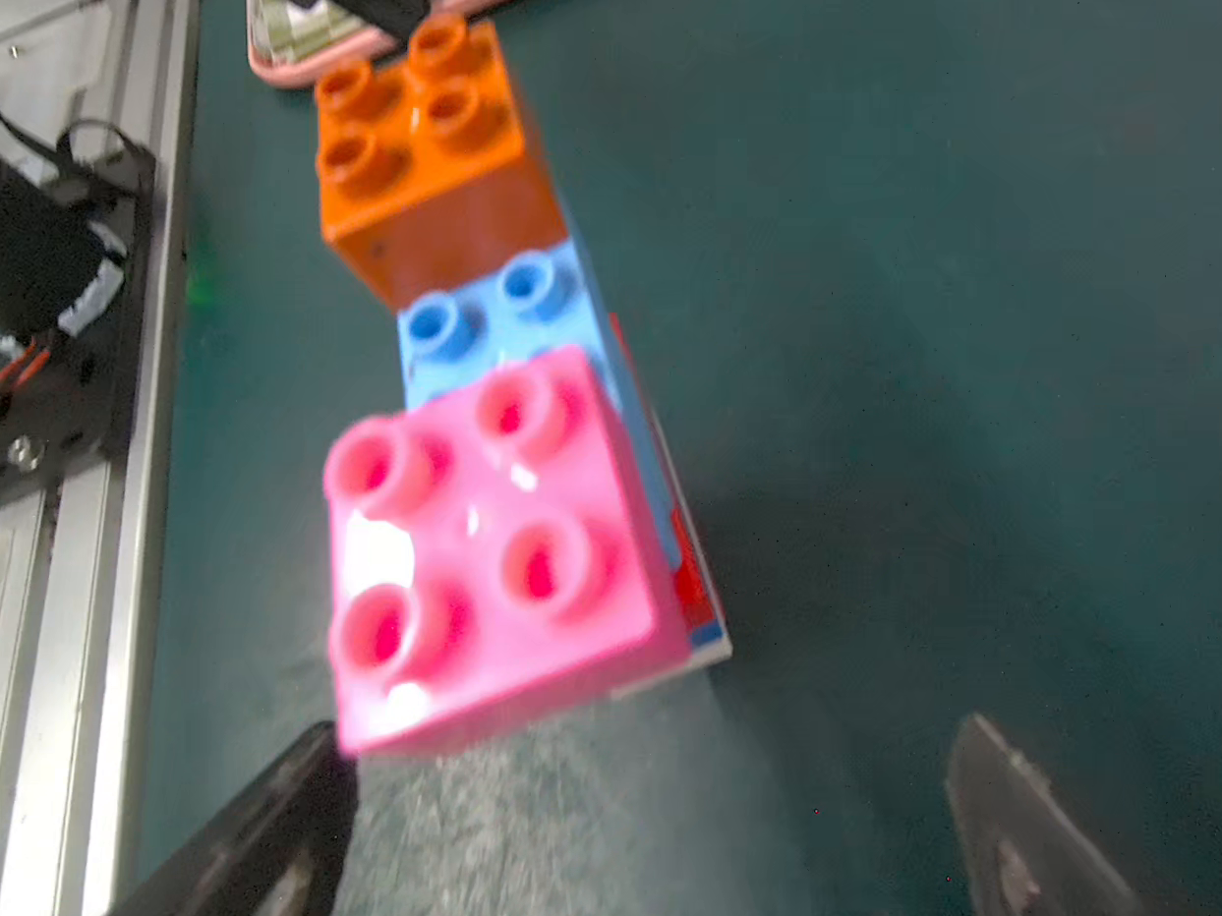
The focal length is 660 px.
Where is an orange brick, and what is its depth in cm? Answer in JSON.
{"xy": [435, 175], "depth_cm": 9.9}
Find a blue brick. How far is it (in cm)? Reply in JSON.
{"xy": [526, 311], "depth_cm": 9.5}
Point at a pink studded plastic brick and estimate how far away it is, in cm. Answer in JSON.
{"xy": [506, 605], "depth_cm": 6.4}
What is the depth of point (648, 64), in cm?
35.3
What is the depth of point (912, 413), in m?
0.233
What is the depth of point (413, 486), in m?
0.071
